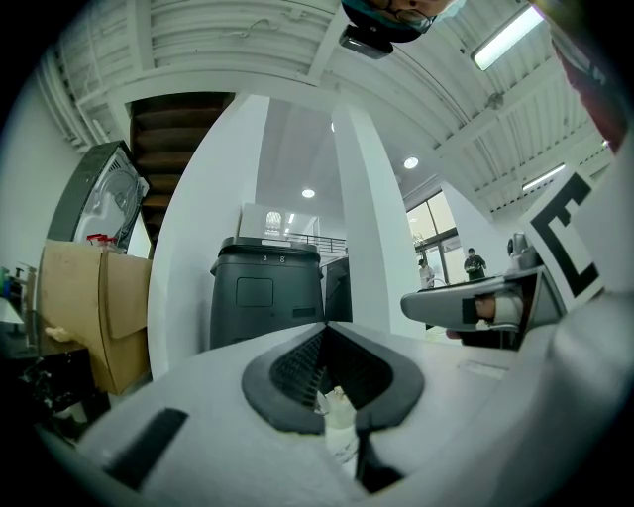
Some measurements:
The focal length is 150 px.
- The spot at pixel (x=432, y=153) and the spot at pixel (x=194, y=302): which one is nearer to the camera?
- The spot at pixel (x=194, y=302).
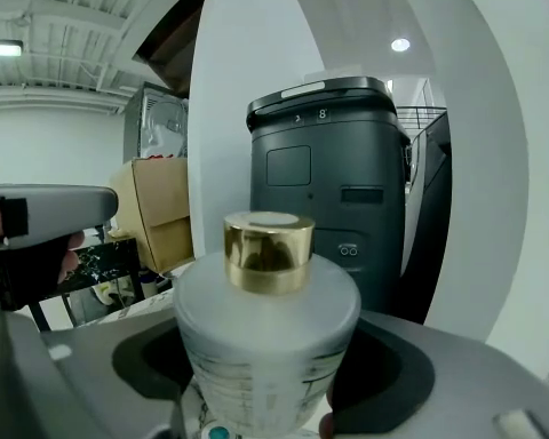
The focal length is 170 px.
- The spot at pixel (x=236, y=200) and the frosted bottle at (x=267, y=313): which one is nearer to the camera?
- The frosted bottle at (x=267, y=313).
